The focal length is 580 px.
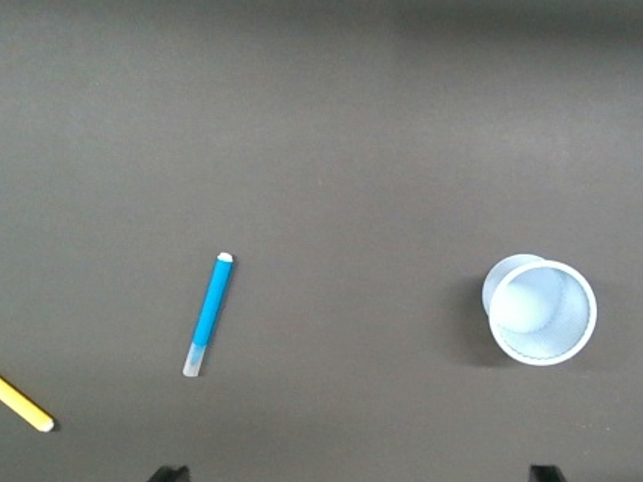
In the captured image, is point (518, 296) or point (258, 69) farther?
point (258, 69)

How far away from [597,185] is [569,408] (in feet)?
0.75

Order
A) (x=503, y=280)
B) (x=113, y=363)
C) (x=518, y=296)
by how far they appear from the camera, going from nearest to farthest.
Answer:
(x=503, y=280), (x=518, y=296), (x=113, y=363)

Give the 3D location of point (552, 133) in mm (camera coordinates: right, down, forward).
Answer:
(225, -105, 547)

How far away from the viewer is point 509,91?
1.807ft

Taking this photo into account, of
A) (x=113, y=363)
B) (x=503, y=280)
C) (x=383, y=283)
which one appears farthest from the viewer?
(x=113, y=363)

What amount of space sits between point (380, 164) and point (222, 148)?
15.7cm

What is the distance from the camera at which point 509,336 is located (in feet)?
1.70

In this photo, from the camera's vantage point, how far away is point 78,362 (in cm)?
62.5

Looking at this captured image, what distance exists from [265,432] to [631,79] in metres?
0.51

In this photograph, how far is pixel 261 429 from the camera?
60.3 cm

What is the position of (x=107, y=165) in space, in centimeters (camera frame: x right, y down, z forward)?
(-21.2, -7.4, 60.9)

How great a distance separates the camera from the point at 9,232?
62.7 centimetres

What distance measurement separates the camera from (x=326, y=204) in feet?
1.91

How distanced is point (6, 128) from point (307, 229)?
0.32 meters

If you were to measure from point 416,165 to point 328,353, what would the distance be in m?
0.21

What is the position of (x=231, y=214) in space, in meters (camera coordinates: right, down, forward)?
(-0.089, -0.025, 0.595)

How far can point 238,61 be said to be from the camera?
1.922 ft

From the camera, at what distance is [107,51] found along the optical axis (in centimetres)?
60.3

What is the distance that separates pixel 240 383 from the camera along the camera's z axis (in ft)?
1.98

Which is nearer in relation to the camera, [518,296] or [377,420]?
[518,296]

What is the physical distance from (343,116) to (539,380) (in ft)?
1.08

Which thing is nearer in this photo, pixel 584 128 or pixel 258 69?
pixel 584 128
